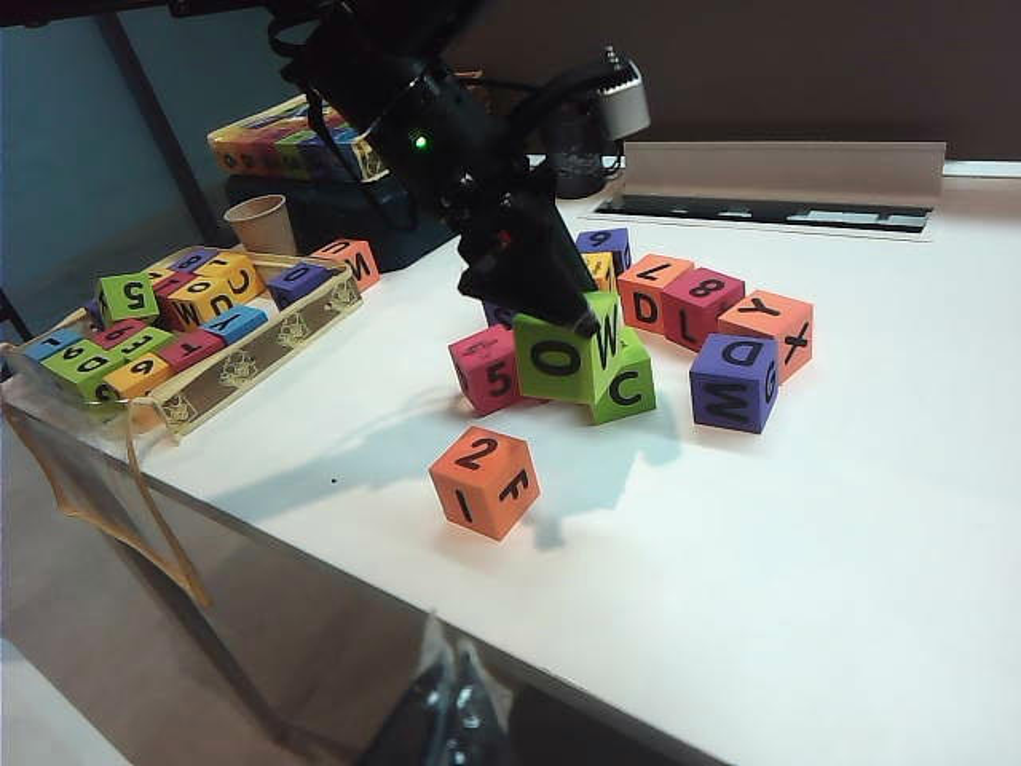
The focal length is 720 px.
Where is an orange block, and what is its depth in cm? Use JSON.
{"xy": [484, 477], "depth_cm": 47.7}
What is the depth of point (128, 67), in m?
2.758
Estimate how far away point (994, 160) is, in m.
0.748
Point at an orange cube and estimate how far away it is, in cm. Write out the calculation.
Position in the image: (345, 251)
Edges: (332, 243), (379, 279)
Size in the image = sqrt((379 - 332)^2 + (279 - 243)^2) = 59 px
Physical size: about 6.8 cm
Depth = focal length * physical size / size in the image = 720 * 6.8 / 59 = 83.0 cm
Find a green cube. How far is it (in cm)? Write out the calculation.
Position in the image: (562, 366)
Edges: (516, 348), (619, 348)
Size in the image = 619 - 516 = 103 px
Physical size: about 6.4 cm
Depth = focal length * physical size / size in the image = 720 * 6.4 / 103 = 44.7 cm
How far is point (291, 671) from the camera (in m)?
1.357
